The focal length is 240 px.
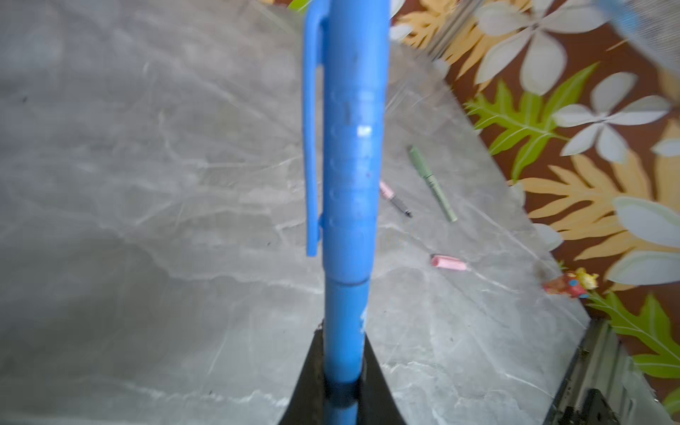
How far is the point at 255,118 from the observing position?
0.973ft

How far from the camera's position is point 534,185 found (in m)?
0.566

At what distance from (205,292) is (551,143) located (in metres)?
0.699

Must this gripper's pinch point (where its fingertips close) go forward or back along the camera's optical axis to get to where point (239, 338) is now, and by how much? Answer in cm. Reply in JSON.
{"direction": "forward", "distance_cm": 10.2}

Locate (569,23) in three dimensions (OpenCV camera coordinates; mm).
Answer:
(460, -348, 475)

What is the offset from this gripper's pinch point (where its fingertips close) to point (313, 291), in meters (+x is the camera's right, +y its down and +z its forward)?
(-0.025, 0.026, 0.148)

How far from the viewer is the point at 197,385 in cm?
17.3

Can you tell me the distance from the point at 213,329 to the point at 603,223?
70.9 cm

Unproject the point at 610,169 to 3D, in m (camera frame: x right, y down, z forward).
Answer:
(0.530, -0.075, 0.465)

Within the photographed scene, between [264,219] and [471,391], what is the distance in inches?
11.91

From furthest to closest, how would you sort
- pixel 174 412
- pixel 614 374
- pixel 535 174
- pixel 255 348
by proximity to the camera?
pixel 535 174 > pixel 614 374 > pixel 255 348 > pixel 174 412

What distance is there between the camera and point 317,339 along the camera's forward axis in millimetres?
85

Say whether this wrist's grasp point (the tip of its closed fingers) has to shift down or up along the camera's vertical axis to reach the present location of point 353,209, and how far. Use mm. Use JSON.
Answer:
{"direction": "up", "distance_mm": 51}

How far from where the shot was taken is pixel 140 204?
202mm

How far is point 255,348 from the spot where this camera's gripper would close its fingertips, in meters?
0.137

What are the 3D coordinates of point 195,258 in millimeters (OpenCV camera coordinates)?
(-123, 39, 205)

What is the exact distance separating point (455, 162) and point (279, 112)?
36.1cm

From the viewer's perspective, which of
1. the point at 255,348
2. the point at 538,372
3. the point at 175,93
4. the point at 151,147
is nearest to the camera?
the point at 255,348

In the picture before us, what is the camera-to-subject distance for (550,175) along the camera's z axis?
53.8 centimetres

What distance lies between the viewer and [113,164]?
205 millimetres

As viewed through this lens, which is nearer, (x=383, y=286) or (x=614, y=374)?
(x=383, y=286)

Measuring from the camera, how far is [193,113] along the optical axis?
0.259 meters

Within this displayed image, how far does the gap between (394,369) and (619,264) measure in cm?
55.9

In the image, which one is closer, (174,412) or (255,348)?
(174,412)

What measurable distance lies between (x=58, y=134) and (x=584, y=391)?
0.721 metres

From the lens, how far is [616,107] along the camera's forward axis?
1.463 ft
